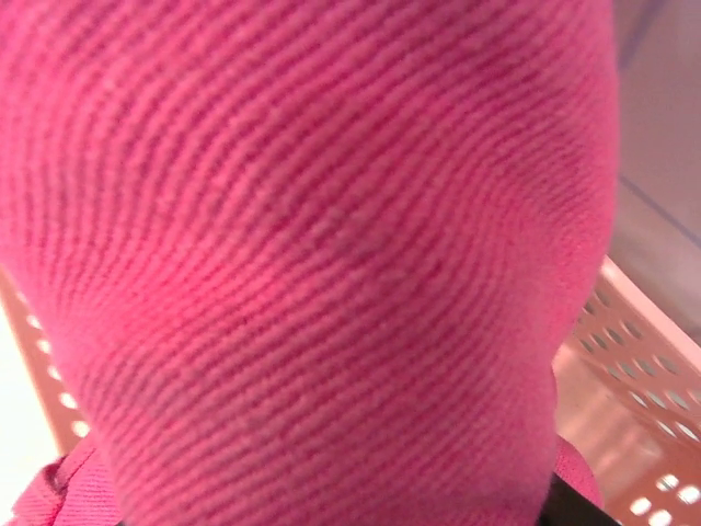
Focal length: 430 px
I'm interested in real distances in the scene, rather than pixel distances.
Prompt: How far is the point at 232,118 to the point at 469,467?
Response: Approx. 53 millimeters

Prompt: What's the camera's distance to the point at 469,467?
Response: Approx. 58 millimeters

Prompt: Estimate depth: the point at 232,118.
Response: Approx. 48 millimeters

